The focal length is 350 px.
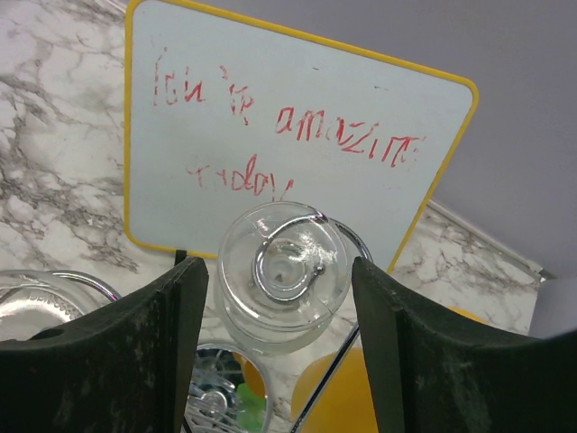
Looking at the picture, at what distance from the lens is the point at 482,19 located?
347mm

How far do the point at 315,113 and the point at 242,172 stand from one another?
0.339ft

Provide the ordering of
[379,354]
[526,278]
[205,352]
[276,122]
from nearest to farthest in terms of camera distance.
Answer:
1. [379,354]
2. [276,122]
3. [205,352]
4. [526,278]

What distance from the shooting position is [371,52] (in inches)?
13.14

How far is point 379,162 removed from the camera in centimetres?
39.6

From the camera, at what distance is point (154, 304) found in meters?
0.094

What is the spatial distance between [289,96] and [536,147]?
0.321m

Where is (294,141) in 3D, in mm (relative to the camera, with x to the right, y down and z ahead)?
(3, -83, 377)

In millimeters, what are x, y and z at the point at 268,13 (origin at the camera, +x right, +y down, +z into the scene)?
(-31, -272, 465)

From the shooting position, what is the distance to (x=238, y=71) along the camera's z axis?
0.336 meters

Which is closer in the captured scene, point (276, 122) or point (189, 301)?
point (189, 301)

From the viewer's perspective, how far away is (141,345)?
8.5 cm

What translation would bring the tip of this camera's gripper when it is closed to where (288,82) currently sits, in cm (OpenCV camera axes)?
(0.3, -15.3, 19.5)

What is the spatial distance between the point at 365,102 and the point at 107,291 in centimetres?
37.7

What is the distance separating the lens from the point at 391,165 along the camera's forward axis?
1.309 ft

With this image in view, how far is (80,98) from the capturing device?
50.5 cm

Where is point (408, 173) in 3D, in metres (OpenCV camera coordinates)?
(0.135, -0.052, 0.405)

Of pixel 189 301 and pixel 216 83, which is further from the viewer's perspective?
pixel 216 83

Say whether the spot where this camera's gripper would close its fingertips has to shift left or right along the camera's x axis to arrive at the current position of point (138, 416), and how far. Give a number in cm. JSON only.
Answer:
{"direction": "left", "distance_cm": 3.1}

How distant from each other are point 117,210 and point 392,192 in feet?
1.167

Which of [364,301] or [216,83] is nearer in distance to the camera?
[364,301]

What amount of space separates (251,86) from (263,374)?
1.093 feet

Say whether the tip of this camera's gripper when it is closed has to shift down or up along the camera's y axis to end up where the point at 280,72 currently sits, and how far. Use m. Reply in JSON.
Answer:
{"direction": "up", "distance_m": 0.160}

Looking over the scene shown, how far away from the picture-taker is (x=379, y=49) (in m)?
0.431

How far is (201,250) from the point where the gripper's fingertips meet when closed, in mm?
318

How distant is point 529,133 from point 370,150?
0.208m

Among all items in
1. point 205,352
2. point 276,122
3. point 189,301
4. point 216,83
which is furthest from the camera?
point 205,352
